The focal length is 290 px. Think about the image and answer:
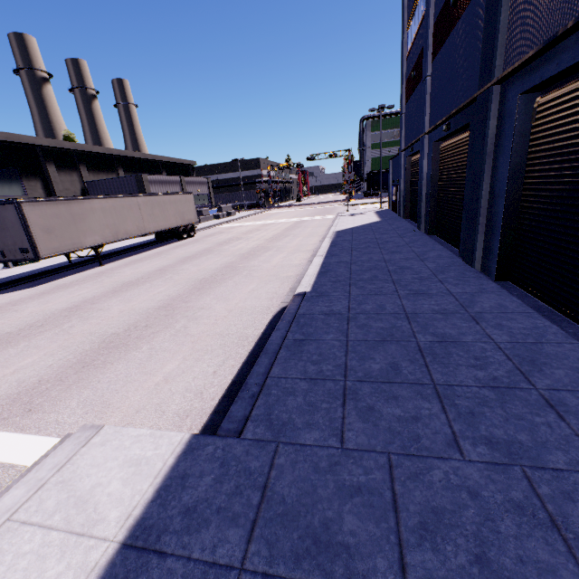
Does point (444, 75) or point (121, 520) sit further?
point (444, 75)

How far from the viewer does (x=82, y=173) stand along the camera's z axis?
34469 mm

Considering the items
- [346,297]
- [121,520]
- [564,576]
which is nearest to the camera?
[564,576]

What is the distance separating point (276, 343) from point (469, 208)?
7.73 metres

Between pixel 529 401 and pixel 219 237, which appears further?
pixel 219 237

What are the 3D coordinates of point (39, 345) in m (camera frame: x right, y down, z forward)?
(-6.47, 1.44, 7.49)

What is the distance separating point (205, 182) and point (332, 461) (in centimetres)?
5020

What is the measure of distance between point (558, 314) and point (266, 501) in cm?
671

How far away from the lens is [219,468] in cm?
321

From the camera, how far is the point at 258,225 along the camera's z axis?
31.4m

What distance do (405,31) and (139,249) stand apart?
24.7 m

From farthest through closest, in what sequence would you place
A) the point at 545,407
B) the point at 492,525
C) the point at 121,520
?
the point at 545,407 > the point at 121,520 > the point at 492,525

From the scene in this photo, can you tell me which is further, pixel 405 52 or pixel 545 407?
pixel 405 52

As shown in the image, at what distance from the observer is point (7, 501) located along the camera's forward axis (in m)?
3.06

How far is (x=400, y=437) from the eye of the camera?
3.35 meters

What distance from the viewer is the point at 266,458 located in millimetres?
3271

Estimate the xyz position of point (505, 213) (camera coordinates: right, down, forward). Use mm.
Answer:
(5552, -1944, 7449)

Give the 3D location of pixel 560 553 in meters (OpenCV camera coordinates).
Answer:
(2.07, 2.01, 2.21)

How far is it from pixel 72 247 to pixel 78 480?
629 inches

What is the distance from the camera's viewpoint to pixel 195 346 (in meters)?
6.52

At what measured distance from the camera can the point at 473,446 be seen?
3.15m

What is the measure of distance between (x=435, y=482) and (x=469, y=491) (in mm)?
280

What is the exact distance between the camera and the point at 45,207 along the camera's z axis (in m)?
14.2
